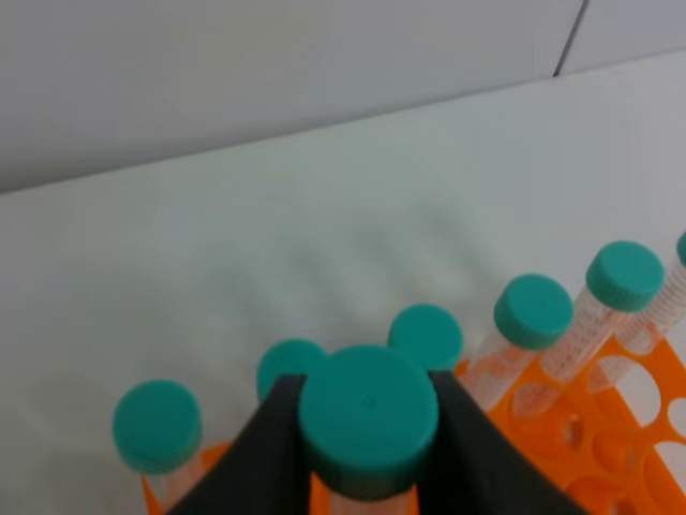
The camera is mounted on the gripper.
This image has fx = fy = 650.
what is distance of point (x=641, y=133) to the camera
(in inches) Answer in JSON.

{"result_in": 16}

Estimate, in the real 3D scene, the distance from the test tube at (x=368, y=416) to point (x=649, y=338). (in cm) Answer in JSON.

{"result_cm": 19}

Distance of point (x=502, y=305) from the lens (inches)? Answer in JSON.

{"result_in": 8}

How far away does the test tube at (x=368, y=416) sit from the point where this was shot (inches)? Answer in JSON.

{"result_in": 4}

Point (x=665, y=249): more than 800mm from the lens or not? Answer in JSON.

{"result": false}

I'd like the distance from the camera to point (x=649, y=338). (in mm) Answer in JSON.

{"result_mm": 246}

